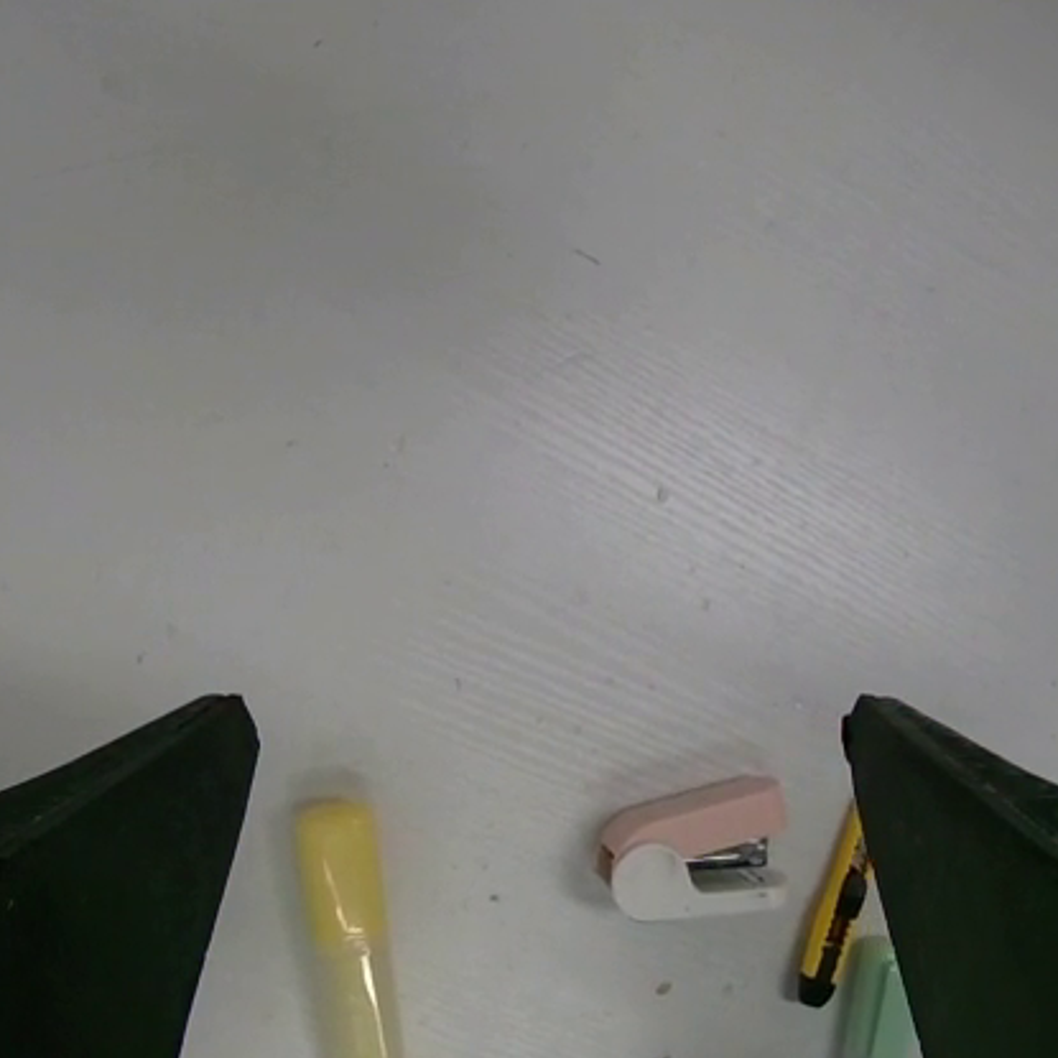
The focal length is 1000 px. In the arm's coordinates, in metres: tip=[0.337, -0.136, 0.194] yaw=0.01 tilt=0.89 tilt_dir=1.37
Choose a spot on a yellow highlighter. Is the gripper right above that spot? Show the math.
Yellow highlighter: pixel (340, 868)
Spot straight below the gripper: (432, 647)
Offset right in the image ~ -0.031 m
Offset up in the image ~ -0.067 m
Image right, in the arm's axes = (cos(yaw), sin(yaw)) = (cos(0.01), sin(0.01)) = (1.000, 0.010)
Image up, in the arm's axes = (-sin(yaw), cos(yaw)) = (-0.010, 1.000)
Move = offset right * image right + offset up * image up = -0.031 * (1.000, 0.010) + (-0.067) * (-0.010, 1.000) = (-0.030, -0.067) m
Goal = tip + move = (0.337, -0.136) + (-0.030, -0.067) = (0.307, -0.203) m
Distance to move = sqrt((-0.030)**2 + (-0.067)**2) = 0.073 m
Lined up (within 0.02 m)? 0.073 >= 0.02, so no
